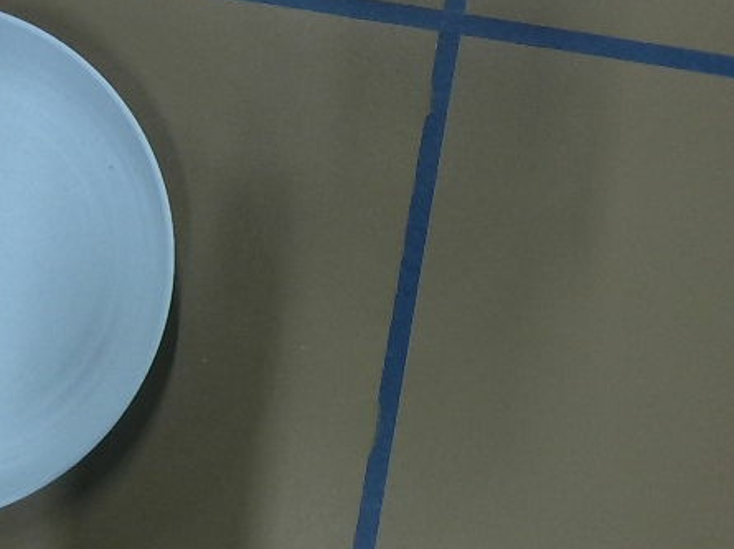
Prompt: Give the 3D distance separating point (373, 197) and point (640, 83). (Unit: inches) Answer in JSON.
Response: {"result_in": 5.4}

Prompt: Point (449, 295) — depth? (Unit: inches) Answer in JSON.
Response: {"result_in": 14.1}

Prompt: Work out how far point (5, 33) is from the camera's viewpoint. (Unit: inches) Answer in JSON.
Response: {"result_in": 13.1}

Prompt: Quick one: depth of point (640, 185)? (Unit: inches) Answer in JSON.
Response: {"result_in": 14.3}

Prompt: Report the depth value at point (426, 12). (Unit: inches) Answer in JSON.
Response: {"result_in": 14.3}

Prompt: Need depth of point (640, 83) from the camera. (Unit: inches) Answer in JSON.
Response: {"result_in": 14.4}

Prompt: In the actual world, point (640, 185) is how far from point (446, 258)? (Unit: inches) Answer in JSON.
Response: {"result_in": 3.9}

